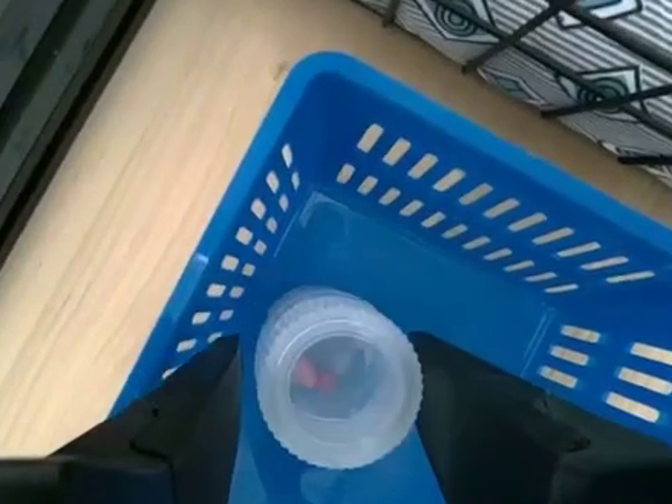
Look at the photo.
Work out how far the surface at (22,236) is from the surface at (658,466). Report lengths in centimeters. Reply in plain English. The segment joining the surface at (22,236) and the surface at (658,466) has a length of 15.8 centimeters.
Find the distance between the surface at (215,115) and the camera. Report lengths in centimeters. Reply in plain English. The distance from the camera to the surface at (215,115) is 15.0 centimeters.
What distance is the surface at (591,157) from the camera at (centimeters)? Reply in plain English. The surface at (591,157) sits 16.4 centimeters from the camera.
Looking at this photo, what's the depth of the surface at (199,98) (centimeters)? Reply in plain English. Seen from the camera, the surface at (199,98) lies at a depth of 14.9 centimeters.
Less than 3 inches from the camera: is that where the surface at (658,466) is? yes
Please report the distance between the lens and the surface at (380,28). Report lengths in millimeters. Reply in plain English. The surface at (380,28) appears at a camera distance of 156 millimeters.
